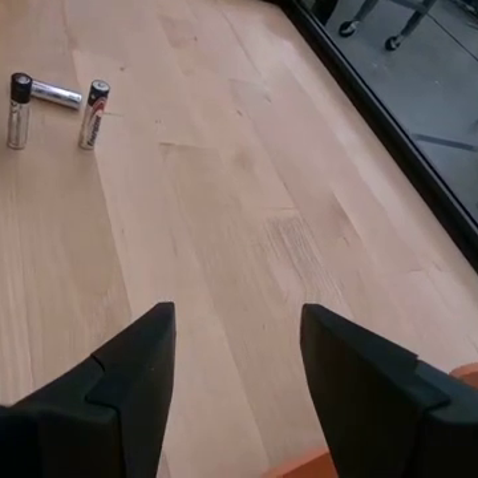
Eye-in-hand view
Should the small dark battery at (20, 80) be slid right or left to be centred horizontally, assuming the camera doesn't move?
right
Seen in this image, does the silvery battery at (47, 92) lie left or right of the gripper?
left
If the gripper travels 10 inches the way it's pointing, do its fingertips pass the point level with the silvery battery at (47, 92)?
yep
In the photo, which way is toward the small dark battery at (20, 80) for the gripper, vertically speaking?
up
